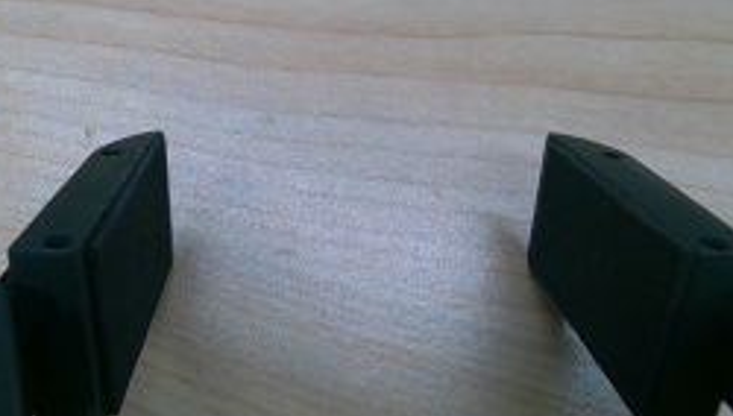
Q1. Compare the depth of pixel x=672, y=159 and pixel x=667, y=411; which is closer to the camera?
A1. pixel x=667, y=411

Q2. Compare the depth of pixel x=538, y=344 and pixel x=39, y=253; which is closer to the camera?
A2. pixel x=39, y=253

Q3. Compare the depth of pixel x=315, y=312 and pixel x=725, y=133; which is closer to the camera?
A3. pixel x=315, y=312

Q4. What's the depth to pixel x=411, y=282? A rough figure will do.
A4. 111 mm

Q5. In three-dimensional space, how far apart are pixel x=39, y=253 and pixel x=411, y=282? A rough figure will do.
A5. 64 mm

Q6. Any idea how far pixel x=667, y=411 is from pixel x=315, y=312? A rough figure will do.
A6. 52 mm

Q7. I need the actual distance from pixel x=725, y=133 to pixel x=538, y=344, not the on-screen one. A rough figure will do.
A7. 60 mm

